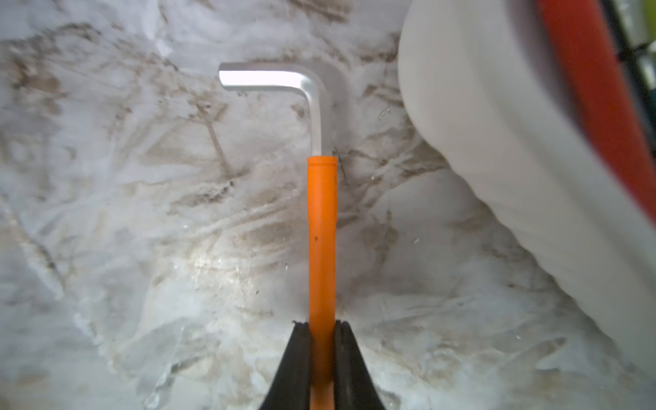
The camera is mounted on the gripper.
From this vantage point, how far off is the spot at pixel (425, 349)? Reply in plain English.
The spot at pixel (425, 349) appears at a camera distance of 120 millimeters.

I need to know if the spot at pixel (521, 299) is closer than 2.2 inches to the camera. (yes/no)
no

